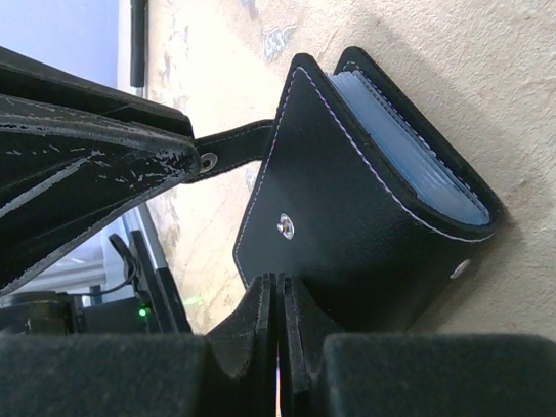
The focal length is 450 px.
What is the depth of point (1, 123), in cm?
11.5
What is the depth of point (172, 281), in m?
0.41
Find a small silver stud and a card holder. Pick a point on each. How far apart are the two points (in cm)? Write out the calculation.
Small silver stud: pixel (285, 225), depth ≈ 14.9 cm
Card holder: pixel (372, 213), depth ≈ 11.1 cm
Difference across the image ≈ 2.3 cm
Depth difference = 14.9 - 11.1 = 3.8 cm
Distance = √(difference across the image² + depth difference²) = √(2.3² + 3.8²) = 4.4 cm
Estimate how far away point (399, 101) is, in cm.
12.4
